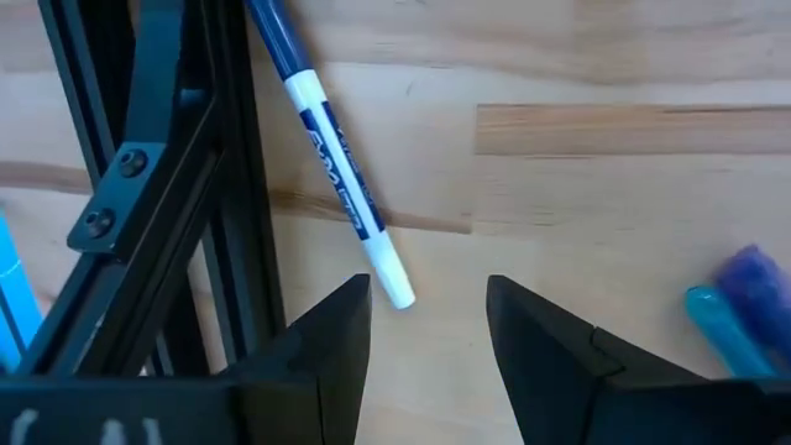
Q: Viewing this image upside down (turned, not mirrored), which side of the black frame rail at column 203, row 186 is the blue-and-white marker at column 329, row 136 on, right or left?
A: left
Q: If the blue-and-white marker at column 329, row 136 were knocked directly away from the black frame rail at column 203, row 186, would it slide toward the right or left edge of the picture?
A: right
